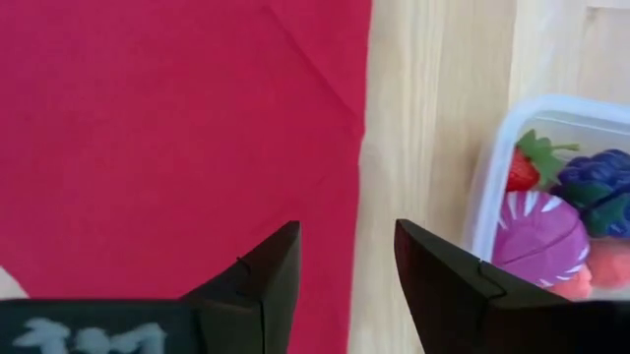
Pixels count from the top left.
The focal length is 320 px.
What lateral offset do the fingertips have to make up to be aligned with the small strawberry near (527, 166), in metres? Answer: Probably 0.107 metres right.
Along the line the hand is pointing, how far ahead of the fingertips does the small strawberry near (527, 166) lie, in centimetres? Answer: Roughly 7.3 centimetres ahead of the tips.
